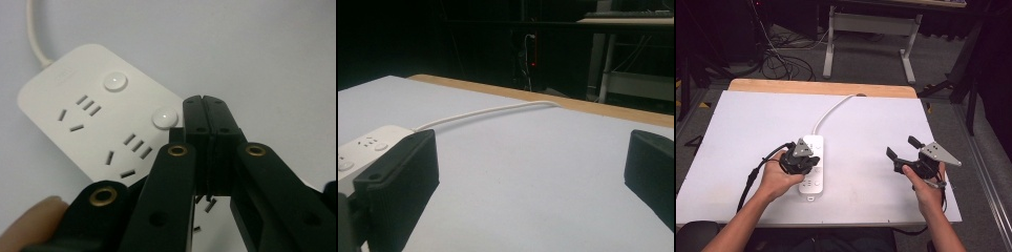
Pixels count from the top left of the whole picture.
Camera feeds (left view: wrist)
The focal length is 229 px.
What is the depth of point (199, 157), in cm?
8.7
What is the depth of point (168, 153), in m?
0.077
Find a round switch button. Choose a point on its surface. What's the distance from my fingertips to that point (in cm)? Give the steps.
Where the fingertips would meet: at (206, 130), depth ≈ 11.2 cm
Round switch button: at (166, 117), depth ≈ 13.3 cm
Ahead = object depth − fingertip depth = 13.3 − 11.2 = 2.1 cm
Right of the fingertips ≈ -2.1 cm
Down from the fingertips ≈ -0.7 cm
Distance = √(ahead² + right² + down²) = √(2.1² + (-2.1)² + (-0.7)²) = 3.1 cm
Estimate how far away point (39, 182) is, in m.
0.145
